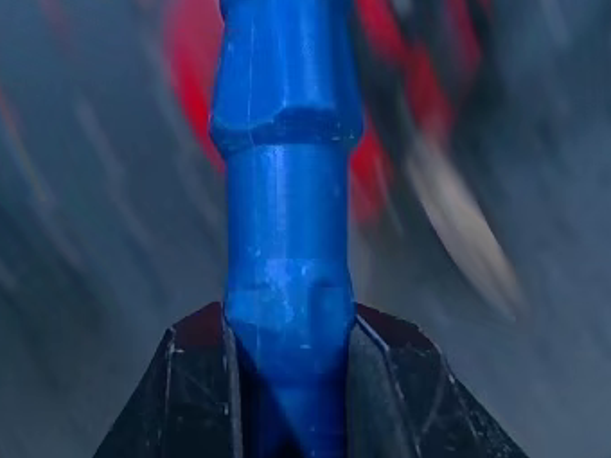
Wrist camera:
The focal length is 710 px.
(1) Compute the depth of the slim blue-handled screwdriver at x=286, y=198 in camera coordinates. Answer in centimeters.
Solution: 9.6 centimeters.
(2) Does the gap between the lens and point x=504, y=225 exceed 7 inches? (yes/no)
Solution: Yes.
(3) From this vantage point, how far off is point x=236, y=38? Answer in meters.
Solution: 0.106 meters.
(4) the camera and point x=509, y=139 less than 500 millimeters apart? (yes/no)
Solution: Yes.
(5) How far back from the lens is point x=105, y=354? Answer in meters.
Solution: 0.252 meters.
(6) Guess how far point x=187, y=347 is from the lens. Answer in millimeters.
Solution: 84 millimeters.
